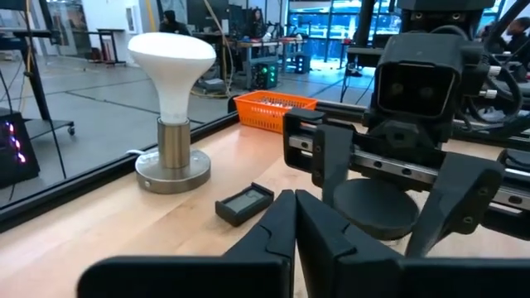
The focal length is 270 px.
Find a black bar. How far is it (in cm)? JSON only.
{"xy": [25, 209], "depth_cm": 27.1}
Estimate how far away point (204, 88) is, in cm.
411.8
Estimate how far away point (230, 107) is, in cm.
66.9
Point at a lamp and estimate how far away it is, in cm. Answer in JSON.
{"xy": [174, 57], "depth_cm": 27.1}
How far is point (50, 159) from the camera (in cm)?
205.6
